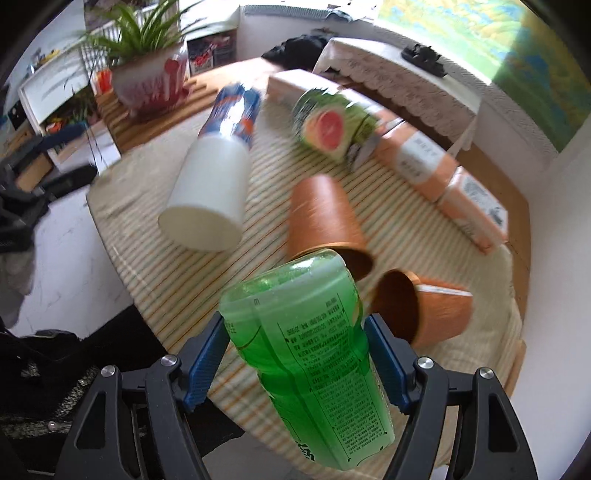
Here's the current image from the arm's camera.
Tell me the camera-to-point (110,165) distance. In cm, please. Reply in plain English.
That's 24.6 centimeters.
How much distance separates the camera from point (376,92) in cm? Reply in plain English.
It's about 79.2 centimeters away.
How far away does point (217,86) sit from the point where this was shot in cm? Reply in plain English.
About 41.3 centimeters from the camera.
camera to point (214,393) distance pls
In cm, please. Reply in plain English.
Estimated at 16.1 centimeters.
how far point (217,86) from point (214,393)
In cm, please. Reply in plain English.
approx 59.8 centimeters
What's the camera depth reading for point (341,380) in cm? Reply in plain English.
Point (341,380) sits about 8.8 centimeters away.
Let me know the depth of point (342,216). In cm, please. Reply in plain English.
About 17.0 centimeters from the camera.
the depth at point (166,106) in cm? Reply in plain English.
About 32.6 centimeters from the camera.
